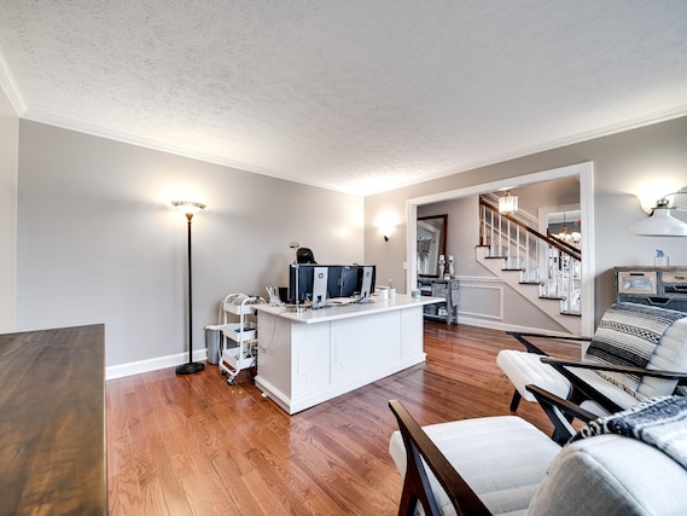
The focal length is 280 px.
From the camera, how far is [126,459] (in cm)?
166

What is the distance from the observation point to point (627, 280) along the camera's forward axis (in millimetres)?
2609

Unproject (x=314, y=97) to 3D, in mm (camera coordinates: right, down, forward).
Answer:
(-235, -1279, 2234)

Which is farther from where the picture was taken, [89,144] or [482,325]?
[482,325]

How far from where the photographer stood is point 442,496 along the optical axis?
0.95m

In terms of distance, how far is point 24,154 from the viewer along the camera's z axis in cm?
235

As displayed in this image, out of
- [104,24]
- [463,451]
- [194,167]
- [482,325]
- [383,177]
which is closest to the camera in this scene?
[463,451]

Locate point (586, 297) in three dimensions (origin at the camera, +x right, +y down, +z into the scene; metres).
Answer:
(2.47, 0.41, 2.95)

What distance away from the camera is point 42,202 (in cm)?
242

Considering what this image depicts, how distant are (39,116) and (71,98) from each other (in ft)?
1.74

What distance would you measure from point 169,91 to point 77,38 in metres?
0.56

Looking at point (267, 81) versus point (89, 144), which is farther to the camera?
point (89, 144)

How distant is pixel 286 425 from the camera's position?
2033 mm

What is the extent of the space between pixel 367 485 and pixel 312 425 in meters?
0.63

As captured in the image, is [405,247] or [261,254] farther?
[405,247]

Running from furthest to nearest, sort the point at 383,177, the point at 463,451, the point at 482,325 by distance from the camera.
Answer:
the point at 482,325, the point at 383,177, the point at 463,451

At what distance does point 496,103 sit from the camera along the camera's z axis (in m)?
2.37

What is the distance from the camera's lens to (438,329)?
16.5ft

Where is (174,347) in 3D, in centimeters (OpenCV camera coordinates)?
(-191, 101, 310)

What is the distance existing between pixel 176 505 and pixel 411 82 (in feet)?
9.60

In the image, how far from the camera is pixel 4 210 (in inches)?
79.7

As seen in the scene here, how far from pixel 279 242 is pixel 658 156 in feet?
13.4

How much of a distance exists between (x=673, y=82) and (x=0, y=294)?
5169 millimetres
